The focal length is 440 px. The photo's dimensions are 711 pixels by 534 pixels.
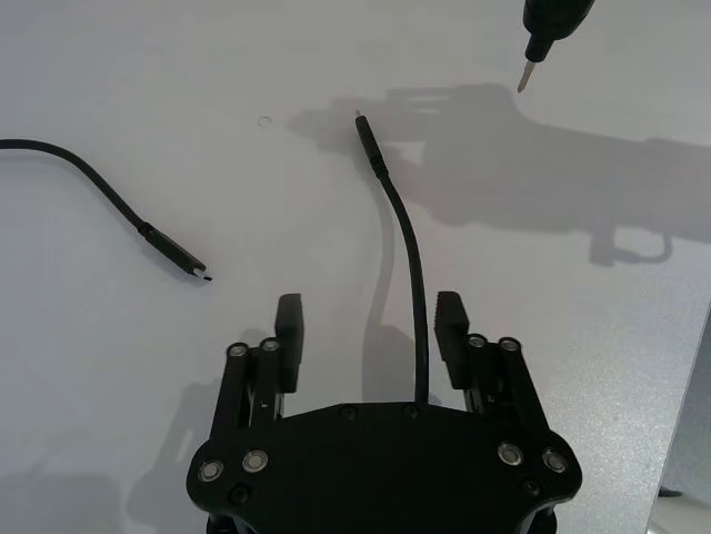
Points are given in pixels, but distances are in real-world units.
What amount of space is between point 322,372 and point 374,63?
19.4 cm

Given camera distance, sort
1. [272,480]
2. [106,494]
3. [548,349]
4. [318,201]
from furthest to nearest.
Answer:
[318,201]
[548,349]
[106,494]
[272,480]

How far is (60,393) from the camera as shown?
17.3 cm

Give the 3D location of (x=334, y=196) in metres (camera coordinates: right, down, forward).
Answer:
(-0.010, -0.037, 0.223)

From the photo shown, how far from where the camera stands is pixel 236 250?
0.676 feet

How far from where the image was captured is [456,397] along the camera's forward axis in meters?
0.18

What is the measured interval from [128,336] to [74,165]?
10.0 centimetres

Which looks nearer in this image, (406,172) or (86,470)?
(86,470)

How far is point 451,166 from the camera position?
0.774 feet

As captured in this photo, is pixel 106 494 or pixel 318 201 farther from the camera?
pixel 318 201

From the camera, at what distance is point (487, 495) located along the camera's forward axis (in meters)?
0.09

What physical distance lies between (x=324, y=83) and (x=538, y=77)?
0.439 feet

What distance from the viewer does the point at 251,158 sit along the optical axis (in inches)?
9.13

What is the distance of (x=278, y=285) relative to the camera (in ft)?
0.65

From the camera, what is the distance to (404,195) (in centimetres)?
22.6

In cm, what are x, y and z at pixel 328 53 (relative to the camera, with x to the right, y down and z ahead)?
(-1.7, -13.5, 27.5)

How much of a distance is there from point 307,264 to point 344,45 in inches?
6.33

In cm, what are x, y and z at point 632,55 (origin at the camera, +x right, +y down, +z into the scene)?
(18.4, -14.1, 28.6)

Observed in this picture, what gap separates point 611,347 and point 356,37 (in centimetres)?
23.6

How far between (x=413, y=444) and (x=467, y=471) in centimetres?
1.3

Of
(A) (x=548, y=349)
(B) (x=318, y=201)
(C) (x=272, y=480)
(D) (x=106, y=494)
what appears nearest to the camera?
(C) (x=272, y=480)

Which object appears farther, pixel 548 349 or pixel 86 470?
pixel 548 349

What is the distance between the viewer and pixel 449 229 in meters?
0.22
